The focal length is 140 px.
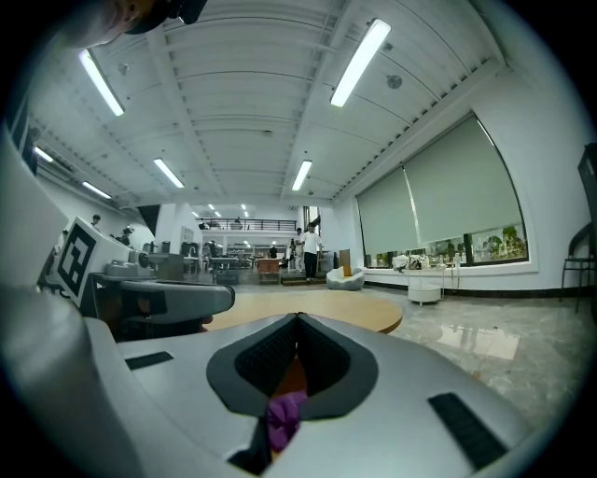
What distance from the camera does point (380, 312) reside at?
0.34 metres

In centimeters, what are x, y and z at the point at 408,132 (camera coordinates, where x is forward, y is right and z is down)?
(178.3, 200.9, -206.3)

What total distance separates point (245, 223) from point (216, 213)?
129.2 centimetres

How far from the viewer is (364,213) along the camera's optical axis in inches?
145.84

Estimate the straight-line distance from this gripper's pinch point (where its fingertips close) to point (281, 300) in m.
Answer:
0.46

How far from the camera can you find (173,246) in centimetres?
364.5

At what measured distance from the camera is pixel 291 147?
2.50 metres

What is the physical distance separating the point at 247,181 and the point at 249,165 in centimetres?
71.9

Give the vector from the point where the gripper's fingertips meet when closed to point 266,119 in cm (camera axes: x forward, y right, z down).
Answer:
(171.1, -52.2, -207.0)

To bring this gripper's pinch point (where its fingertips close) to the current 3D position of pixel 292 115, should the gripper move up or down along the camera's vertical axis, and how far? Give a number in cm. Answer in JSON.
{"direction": "up", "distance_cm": 208.8}

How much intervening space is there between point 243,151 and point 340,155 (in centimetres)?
207.1

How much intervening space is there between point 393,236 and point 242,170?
385.2 cm

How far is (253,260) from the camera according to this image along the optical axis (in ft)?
16.78

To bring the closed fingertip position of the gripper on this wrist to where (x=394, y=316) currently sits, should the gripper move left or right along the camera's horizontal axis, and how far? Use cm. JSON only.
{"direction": "right", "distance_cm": 24.8}

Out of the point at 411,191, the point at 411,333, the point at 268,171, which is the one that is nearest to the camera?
the point at 411,333

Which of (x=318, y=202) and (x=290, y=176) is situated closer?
(x=290, y=176)

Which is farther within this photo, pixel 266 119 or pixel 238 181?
pixel 238 181

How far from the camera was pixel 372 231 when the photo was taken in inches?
134.16

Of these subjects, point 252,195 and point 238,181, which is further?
point 252,195

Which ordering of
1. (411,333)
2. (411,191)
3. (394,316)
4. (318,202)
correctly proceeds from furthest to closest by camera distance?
(318,202) → (411,191) → (411,333) → (394,316)

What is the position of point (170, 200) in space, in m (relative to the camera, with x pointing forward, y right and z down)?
(3.611, -4.289, -1.466)

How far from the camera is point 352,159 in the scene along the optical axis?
282.5 centimetres

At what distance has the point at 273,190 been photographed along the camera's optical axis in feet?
13.92

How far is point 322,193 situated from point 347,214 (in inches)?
43.53

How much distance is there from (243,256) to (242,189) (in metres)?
2.42

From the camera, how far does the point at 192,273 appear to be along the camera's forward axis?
368.9 centimetres

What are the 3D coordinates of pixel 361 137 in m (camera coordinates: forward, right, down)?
(2.174, 1.190, -2.027)
